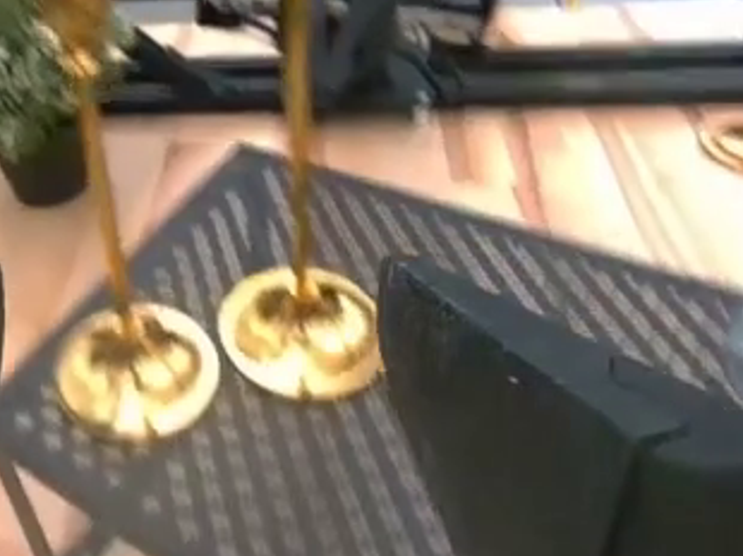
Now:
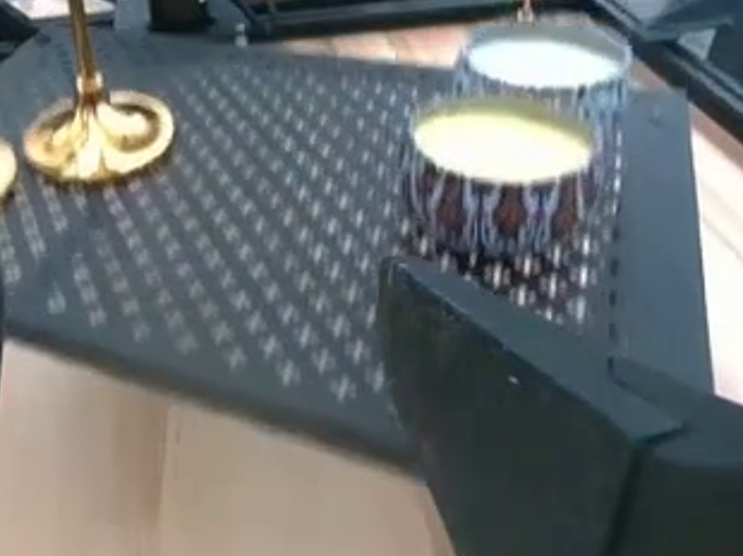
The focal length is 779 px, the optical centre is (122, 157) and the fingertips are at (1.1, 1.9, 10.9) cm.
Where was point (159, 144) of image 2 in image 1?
[370, 366]
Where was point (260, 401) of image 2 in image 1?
out of view
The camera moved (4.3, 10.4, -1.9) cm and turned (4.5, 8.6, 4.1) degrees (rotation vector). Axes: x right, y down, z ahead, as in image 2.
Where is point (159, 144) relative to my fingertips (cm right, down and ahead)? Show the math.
Same point in image 1: (370, 366)
Lens distortion: small
Without the rotation = (370, 366) rotated by (-4.5, -8.6, -4.1) degrees = (266, 410)
Parallax in y = 410 - 144 = 266 px
Pixels from centre = 410 - 157 = 253 px
Depth = (focal length * move down - pixels from centre * move ahead) / parallax = (779 * 10.4 - 253 * (-1.9)) / 266 = (8101.6 - (-480.7)) / 266 = 8582.3 / 266 = 32.3 cm
Right of the camera = (x - centre x) * depth / focal length = (159 - 122) * 32.3 / 779 = 1.5 cm
Down from the camera = (y - centre y) * depth / focal length = (144 - 157) * 32.3 / 779 = -0.5 cm
Offset = (right, down, depth) - fingertips = (1.5, -0.5, 32.3) - (1.1, 1.9, 10.9) = (0.4, -2.4, 21.4) cm
Is that point where the fingertips would close? no
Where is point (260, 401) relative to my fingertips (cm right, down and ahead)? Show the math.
Same point in image 1: out of view, so can't triangulate
Estimated depth: about 22.0 cm
Right of the camera = (x - centre x) * depth / focal length = (260 - 122) * 22.0 / 779 = 3.9 cm
Down from the camera = (y - centre y) * depth / focal length = (401 - 157) * 22.0 / 779 = 6.9 cm
Offset = (right, down, depth) - fingertips = (3.9, 6.9, 22.0) - (1.1, 1.9, 10.9) = (2.8, 5.0, 11.1) cm
Is that point where the fingertips would close? no
